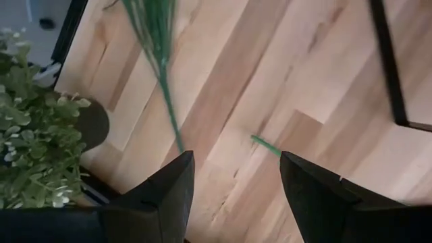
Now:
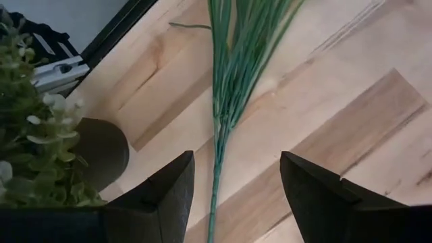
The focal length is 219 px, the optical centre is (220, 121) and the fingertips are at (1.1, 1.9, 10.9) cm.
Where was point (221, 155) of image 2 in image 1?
[166, 87]
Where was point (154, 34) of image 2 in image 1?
[95, 21]
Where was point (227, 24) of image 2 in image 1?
out of view
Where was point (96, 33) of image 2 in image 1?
[56, 39]
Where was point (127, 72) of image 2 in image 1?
[87, 56]
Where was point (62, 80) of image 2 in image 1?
[44, 78]
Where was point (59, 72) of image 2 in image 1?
[38, 73]
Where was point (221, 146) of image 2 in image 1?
[163, 81]
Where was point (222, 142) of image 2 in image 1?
[163, 79]
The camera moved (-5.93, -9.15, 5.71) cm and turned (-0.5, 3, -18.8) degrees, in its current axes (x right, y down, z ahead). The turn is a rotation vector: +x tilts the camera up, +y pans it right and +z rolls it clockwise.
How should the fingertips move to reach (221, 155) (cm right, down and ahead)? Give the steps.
Match in image 1: (166, 87)
Lens distortion: small
Without the rotation = (166, 87) rotated by (0.5, -3, 18.8) degrees = (168, 67)
Parallax in y = 67 - 155 = -88 px
Pixels from centre = 67 - 121 = -54 px
Depth = (focal length * move down - pixels from centre * move ahead) / parallax = (219 * (-9.15) - (-54) * 5.71) / (-88) = (-2003.85 - (-308.34)) / (-88) = -1695.51 / (-88) = 19.3 cm
Right of the camera = (x - centre x) * depth / focal length = (221 - 220) * 19.3 / 219 = 0.1 cm
Down from the camera = (y - centre y) * depth / focal length = (155 - 121) * 19.3 / 219 = 3.0 cm
Offset = (right, down, depth) - fingertips = (0.1, 3.0, 19.3) - (1.1, 1.9, 10.9) = (-1.0, 1.1, 8.4) cm
Would the fingertips close on that exact spot? no
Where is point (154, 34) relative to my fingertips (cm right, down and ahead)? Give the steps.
Match in image 1: (95, 21)
Lens distortion: small
Without the rotation = (95, 21) rotated by (0.5, -3, 18.8) degrees = (120, -22)
Parallax in y = -22 - 34 = -56 px
Pixels from centre = -22 - 121 = -143 px
Depth = (focal length * move down - pixels from centre * move ahead) / parallax = (219 * (-9.15) - (-143) * 5.71) / (-56) = (-2003.85 - (-816.53)) / (-56) = -1187.32 / (-56) = 21.2 cm
Right of the camera = (x - centre x) * depth / focal length = (154 - 220) * 21.2 / 219 = -6.4 cm
Down from the camera = (y - centre y) * depth / focal length = (34 - 121) * 21.2 / 219 = -8.4 cm
Offset = (right, down, depth) - fingertips = (-6.4, -8.4, 21.2) - (1.1, 1.9, 10.9) = (-7.5, -10.3, 10.3) cm
Would the fingertips close on that exact spot? no
